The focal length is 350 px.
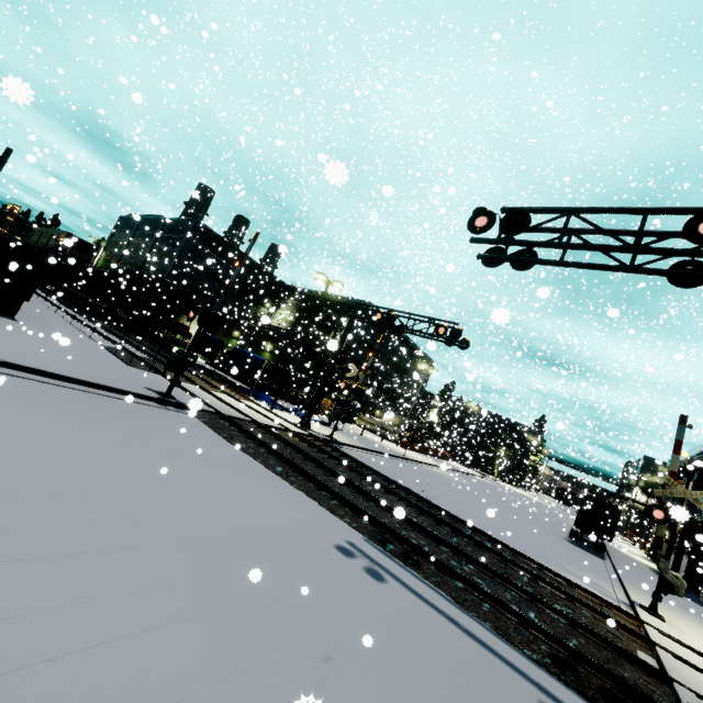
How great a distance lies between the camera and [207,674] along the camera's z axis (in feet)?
11.3

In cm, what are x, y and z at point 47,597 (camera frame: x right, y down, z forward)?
(-306, 247, 354)

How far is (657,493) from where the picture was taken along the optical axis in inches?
540

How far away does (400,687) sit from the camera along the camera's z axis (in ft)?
14.4

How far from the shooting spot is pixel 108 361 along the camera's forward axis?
1582 centimetres

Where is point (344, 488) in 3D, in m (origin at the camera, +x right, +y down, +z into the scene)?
(-0.25, 4.86, 12.48)

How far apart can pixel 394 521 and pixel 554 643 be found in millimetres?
4936

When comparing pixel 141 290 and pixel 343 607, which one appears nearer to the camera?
pixel 343 607

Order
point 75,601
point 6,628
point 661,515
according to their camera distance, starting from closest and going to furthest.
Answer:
1. point 6,628
2. point 75,601
3. point 661,515

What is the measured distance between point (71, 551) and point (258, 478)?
5772mm

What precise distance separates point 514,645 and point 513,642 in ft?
0.29

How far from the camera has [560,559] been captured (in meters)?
17.1

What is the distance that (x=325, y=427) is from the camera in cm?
2744

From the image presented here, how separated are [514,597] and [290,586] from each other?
6.79 meters

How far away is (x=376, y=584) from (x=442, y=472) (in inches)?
1207

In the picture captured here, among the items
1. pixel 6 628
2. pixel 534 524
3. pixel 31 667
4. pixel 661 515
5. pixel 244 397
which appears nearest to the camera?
pixel 31 667

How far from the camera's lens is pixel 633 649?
9102 millimetres

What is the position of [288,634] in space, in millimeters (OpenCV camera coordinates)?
(-802, 3593, 4465)

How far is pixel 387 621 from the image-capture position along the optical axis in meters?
5.70

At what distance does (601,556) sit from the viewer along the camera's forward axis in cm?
2470

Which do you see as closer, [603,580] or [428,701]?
[428,701]

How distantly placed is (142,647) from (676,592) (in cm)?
1733

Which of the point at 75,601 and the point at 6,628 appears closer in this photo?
the point at 6,628
